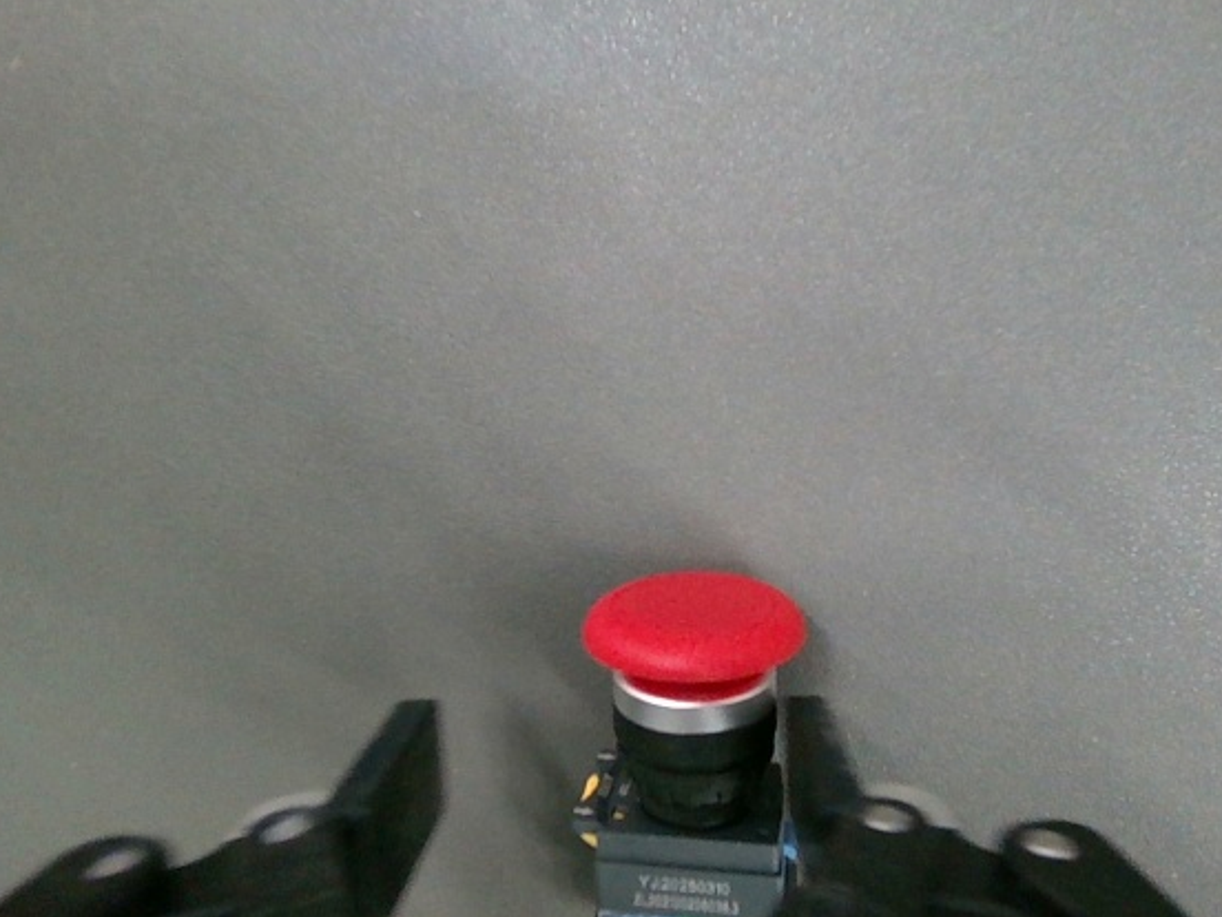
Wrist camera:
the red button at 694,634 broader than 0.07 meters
no

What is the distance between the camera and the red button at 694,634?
0.138 meters

